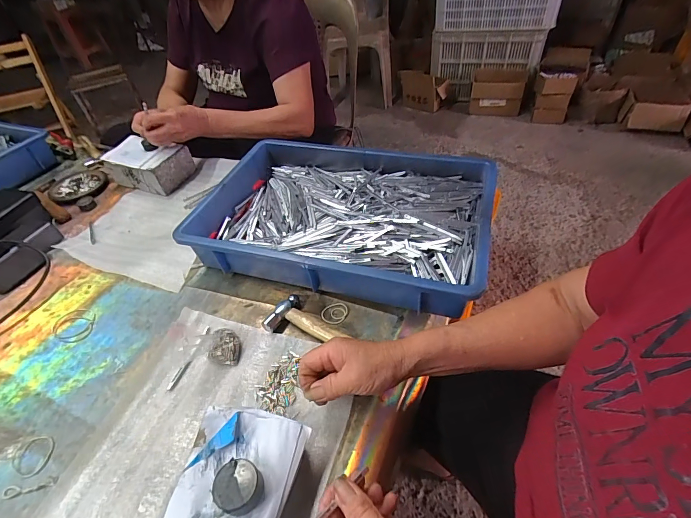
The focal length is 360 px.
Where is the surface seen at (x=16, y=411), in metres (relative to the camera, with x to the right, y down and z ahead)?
(-0.386, 0.179, 0.419)

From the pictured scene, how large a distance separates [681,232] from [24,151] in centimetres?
104.7

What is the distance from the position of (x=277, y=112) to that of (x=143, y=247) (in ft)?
1.26

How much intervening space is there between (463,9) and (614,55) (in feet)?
2.32

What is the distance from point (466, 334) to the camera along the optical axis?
35.6 cm

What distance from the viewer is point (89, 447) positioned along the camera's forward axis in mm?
382

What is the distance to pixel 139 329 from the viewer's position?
49.4cm

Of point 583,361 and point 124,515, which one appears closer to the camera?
point 583,361

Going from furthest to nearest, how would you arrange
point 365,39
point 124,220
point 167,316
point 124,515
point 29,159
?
point 365,39 > point 29,159 > point 124,220 > point 167,316 > point 124,515

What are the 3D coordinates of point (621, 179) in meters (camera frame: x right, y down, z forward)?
(0.996, -0.286, 1.291)

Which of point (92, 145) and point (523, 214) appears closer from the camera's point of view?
point (92, 145)

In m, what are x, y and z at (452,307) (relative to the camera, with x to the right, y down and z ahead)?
(0.130, 0.058, 0.432)

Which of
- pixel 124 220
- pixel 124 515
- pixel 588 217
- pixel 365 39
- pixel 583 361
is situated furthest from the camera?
pixel 365 39

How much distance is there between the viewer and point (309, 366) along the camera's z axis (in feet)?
1.18

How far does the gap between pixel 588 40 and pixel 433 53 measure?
64.9 centimetres

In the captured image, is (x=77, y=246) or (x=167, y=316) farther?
(x=77, y=246)

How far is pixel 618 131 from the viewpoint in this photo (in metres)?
1.45

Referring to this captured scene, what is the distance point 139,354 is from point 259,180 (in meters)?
0.36

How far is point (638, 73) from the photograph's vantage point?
1525 millimetres

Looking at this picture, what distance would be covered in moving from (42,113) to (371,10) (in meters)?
1.75

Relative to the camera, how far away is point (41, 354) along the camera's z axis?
0.47 meters

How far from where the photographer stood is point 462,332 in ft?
1.18

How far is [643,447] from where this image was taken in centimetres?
20.2
